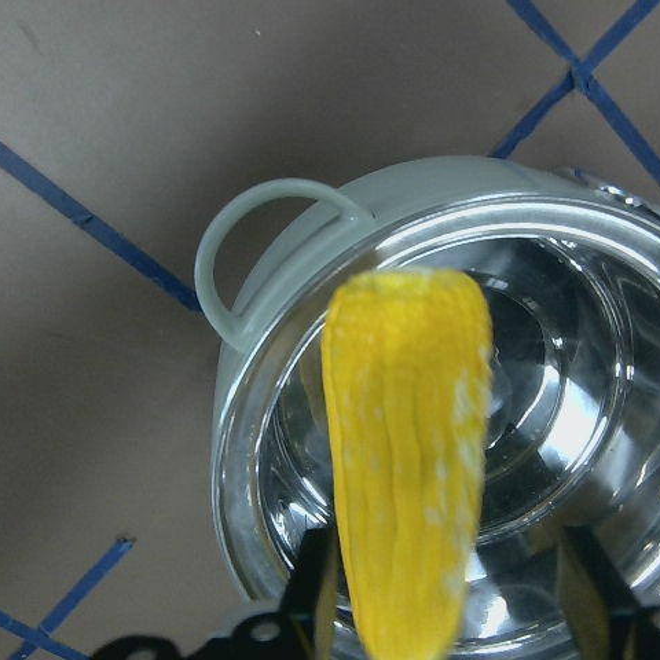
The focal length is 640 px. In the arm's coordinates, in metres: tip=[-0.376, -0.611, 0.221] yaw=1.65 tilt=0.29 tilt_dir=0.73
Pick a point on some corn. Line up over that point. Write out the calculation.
Corn: pixel (409, 333)
Spot straight below the gripper: (400, 445)
Error right in the image ≈ 0.005 m
Error up in the image ≈ 0.038 m
Image right, in the arm's axes = (cos(yaw), sin(yaw)) = (cos(1.65), sin(1.65)) = (-0.079, 0.997)
Image up, in the arm's axes = (-sin(yaw), cos(yaw)) = (-0.997, -0.079)
Move = error right × image right + error up × image up = 0.005 × (-0.079, 0.997) + 0.038 × (-0.997, -0.079) = (-0.038, 0.002) m
Goal = tip + move = (-0.376, -0.611) + (-0.038, 0.002) = (-0.414, -0.609) m
Distance to move = √((-0.038)² + 0.002²) = 0.038 m
Lined up already (within 0.02 m)? 0.038 ≥ 0.02, so no
